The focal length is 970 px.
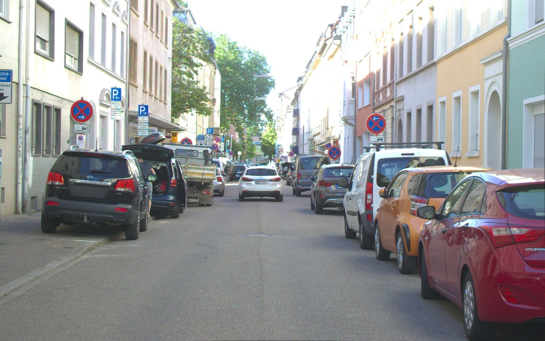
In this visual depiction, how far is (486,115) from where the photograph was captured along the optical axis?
88.2 ft

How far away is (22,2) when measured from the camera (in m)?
24.1

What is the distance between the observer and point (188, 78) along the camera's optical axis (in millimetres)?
77051

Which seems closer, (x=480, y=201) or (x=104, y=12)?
(x=480, y=201)

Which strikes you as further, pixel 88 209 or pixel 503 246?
pixel 88 209

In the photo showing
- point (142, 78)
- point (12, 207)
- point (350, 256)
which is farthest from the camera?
point (142, 78)

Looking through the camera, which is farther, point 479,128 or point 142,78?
point 142,78

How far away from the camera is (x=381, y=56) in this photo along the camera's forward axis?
49.9 metres

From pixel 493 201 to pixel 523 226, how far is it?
0.59m

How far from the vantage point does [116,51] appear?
128 feet

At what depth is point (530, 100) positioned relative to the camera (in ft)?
71.4

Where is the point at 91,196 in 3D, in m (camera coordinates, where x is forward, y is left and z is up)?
(18.15, 3.34, -0.54)

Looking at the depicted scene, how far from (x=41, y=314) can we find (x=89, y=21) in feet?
80.2

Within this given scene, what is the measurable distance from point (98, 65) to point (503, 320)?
93.7ft

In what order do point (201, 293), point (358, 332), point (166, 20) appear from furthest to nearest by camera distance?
point (166, 20) > point (201, 293) > point (358, 332)

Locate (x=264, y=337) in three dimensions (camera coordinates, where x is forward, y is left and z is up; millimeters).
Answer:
(8430, 50, -1462)

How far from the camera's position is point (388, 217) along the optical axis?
15061mm

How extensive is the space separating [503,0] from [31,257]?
14.8 metres

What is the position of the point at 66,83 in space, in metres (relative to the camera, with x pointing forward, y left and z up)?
(29.26, 6.13, 2.50)

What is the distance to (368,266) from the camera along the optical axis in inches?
573

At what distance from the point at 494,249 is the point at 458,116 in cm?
2254

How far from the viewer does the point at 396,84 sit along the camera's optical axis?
4416cm

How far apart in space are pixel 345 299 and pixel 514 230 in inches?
134
